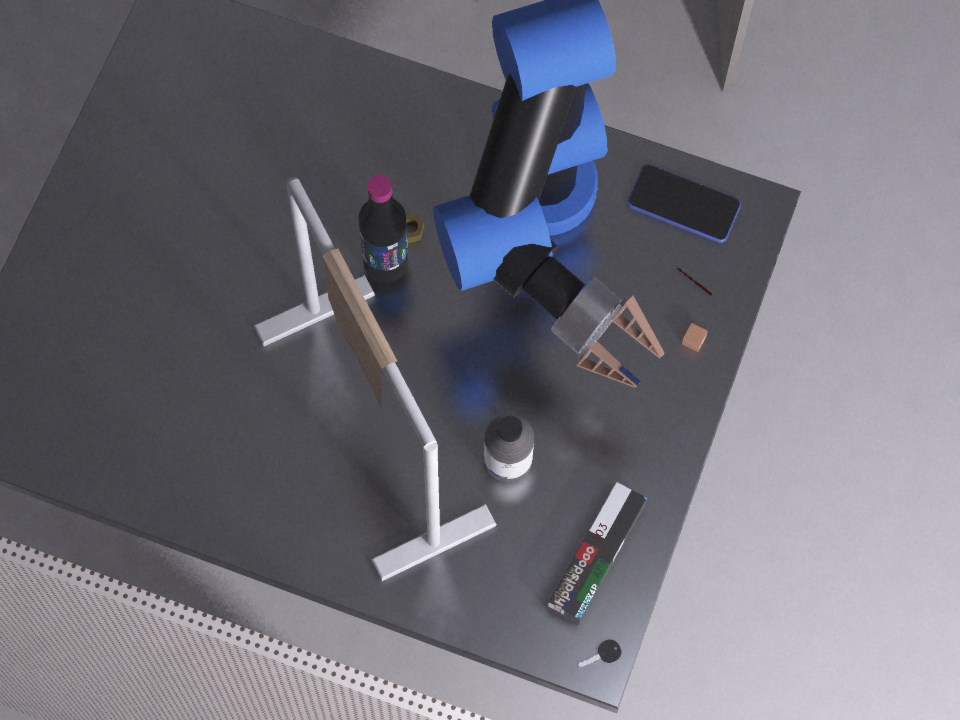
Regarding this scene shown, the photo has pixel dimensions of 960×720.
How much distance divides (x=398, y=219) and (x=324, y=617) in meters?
0.864

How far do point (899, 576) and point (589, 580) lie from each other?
2.879ft

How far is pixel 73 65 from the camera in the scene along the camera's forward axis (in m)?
3.631

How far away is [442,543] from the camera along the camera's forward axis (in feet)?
8.716

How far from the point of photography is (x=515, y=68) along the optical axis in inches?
96.90

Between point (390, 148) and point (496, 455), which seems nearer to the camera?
point (496, 455)

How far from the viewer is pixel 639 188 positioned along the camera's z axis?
2840mm

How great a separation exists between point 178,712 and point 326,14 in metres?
1.463

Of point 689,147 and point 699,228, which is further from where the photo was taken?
point 689,147

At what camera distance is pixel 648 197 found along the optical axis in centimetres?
283.5

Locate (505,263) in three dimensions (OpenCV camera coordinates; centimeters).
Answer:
(3.1, -11.6, 254.1)

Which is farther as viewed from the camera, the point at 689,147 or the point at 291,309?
the point at 689,147

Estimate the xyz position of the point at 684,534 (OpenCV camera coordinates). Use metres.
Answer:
(0.322, 0.275, 3.341)

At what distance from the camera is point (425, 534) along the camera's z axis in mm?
2661

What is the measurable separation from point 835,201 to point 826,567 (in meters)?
0.635

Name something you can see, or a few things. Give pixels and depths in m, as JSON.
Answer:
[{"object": "nut", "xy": [418, 224], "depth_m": 2.808}, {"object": "key", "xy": [605, 653], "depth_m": 2.617}]

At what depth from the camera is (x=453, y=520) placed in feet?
8.752

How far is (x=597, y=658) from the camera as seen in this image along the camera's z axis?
2615mm
